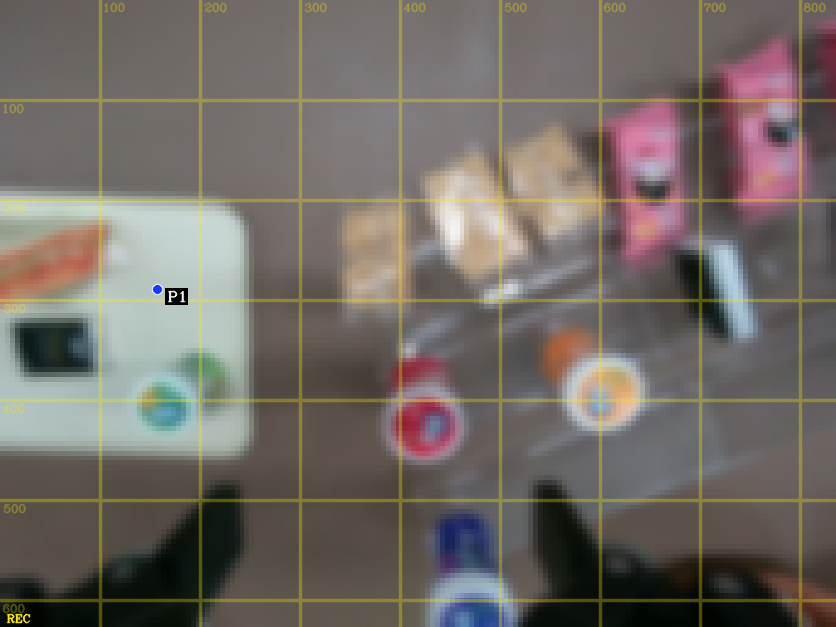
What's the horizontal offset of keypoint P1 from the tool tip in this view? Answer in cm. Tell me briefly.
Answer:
25.9 centimetres left, roughly.
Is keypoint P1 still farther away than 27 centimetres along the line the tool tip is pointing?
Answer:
Yes
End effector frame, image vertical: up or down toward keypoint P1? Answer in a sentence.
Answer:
Camera frame says up.
